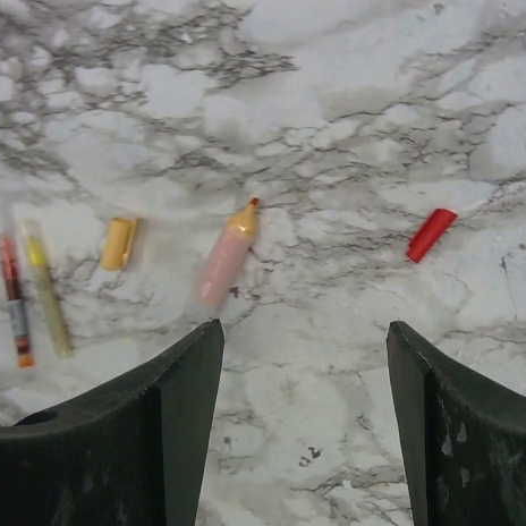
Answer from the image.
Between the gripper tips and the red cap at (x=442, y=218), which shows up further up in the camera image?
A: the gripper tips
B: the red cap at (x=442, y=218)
B
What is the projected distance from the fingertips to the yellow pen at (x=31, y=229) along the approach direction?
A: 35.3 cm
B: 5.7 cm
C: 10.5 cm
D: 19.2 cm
D
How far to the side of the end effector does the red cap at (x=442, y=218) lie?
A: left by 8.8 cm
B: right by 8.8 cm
B
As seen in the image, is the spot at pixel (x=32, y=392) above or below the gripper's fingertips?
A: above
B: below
B
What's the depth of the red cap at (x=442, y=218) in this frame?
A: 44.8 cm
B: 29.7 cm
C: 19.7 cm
B
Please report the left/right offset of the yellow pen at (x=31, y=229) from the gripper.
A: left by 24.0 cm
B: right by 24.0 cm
A
